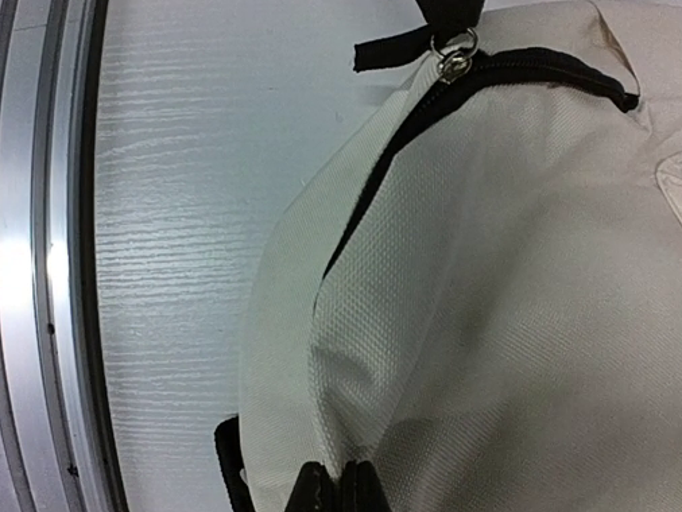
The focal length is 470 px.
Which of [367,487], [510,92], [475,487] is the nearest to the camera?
[367,487]

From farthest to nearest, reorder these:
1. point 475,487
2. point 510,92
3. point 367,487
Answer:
point 510,92, point 475,487, point 367,487

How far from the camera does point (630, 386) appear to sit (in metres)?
0.12

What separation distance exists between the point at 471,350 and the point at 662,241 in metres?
0.09

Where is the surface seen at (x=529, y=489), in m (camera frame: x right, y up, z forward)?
(0.055, -0.069, 0.117)

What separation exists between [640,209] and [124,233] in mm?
207

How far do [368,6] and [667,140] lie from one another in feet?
0.49

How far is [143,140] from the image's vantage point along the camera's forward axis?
18.5 cm

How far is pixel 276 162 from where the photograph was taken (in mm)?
193

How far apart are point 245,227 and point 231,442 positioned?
0.309ft

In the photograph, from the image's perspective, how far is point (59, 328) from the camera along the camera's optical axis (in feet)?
0.57

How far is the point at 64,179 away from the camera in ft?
0.56

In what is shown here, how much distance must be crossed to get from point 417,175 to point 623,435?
0.11 meters

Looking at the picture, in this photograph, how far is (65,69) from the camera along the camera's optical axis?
169 millimetres

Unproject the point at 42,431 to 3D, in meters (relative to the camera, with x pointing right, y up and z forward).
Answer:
(-0.136, -0.081, 0.172)

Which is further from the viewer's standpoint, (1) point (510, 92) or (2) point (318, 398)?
(1) point (510, 92)

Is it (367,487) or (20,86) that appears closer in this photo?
(367,487)

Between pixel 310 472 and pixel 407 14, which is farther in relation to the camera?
pixel 407 14

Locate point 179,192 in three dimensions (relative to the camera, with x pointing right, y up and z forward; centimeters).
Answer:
(-6.8, 2.7, 18.8)

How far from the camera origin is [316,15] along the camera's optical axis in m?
0.19

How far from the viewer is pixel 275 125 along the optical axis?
0.19 metres

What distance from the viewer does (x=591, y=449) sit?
12.1cm

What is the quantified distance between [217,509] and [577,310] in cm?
18.0
